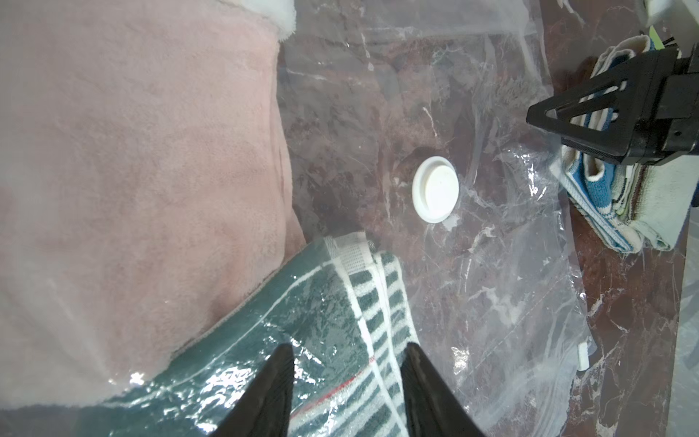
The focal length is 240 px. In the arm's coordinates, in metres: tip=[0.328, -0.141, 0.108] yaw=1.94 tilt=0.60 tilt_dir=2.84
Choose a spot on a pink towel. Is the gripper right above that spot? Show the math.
Pink towel: pixel (131, 170)
Going straight down, the gripper lands at: (298, 287)
Error right in the picture ≈ -0.082 m
Error up in the picture ≈ 0.069 m
Picture right, in the arm's axes = (cos(yaw), sin(yaw)) = (cos(1.94), sin(1.94)) = (-0.361, 0.933)
Picture up, in the arm's axes = (-sin(yaw), cos(yaw)) = (-0.933, -0.361)
Move = error right * picture right + error up * picture up = -0.082 * (-0.361, 0.933) + 0.069 * (-0.933, -0.361) = (-0.035, -0.101) m
Target = tip + move = (0.328, -0.141) + (-0.035, -0.101) = (0.293, -0.242) m
Length of the move = sqrt((-0.035)^2 + (-0.101)^2) = 0.107 m
Lined up (within 0.02 m)? 0.107 >= 0.02, so no
